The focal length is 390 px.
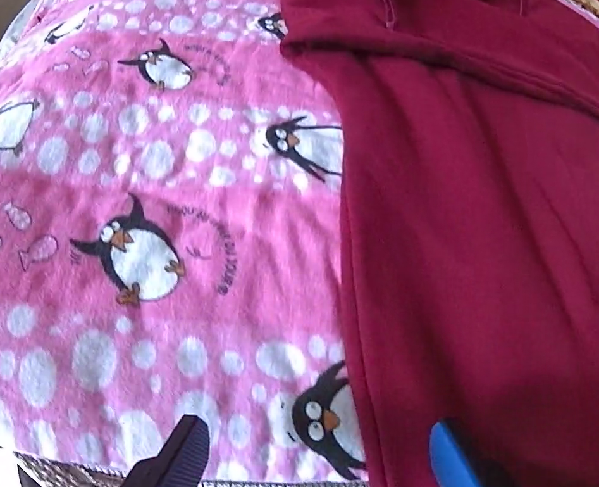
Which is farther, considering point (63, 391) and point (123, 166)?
point (123, 166)

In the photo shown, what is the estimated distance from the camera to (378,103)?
0.219 m

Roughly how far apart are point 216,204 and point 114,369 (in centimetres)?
9.0

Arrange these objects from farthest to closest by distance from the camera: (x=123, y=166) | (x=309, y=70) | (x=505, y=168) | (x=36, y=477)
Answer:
1. (x=309, y=70)
2. (x=505, y=168)
3. (x=123, y=166)
4. (x=36, y=477)

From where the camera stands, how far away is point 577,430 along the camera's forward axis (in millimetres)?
129

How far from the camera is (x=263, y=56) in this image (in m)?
0.250

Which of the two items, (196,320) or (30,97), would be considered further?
(30,97)

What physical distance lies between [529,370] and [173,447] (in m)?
0.149

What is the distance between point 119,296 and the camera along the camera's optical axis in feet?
0.483

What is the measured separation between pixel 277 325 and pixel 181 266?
49 mm

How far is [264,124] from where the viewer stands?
0.212 m

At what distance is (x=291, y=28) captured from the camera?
250mm

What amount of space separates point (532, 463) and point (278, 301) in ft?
0.435

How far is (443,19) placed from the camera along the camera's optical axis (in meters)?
0.277

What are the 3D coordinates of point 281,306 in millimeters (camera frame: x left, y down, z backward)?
(8, 26, -159)

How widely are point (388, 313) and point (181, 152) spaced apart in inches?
5.25

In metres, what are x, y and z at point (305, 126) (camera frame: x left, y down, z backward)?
(-0.003, -0.068, -0.218)

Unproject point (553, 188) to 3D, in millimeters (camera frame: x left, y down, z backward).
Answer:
(-161, -44, -210)

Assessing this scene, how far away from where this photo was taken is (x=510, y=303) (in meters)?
0.160

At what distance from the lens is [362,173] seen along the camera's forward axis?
0.192 meters

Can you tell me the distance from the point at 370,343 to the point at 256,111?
14.8 centimetres

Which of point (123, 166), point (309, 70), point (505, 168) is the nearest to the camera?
point (123, 166)

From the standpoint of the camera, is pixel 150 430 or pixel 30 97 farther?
pixel 30 97
